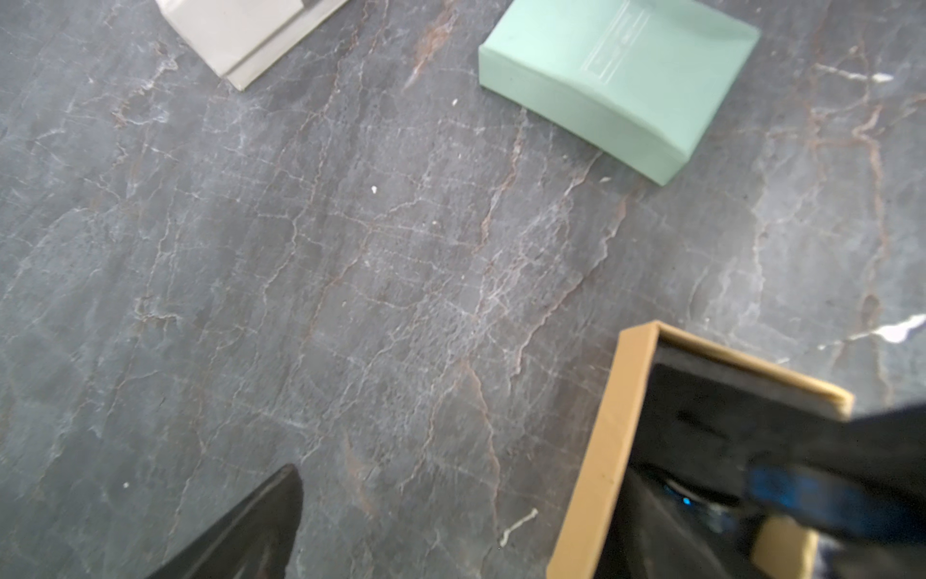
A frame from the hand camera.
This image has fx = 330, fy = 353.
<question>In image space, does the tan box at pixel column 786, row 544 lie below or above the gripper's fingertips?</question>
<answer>below</answer>
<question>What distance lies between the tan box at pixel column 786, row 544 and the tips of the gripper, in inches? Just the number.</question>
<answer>3.2</answer>
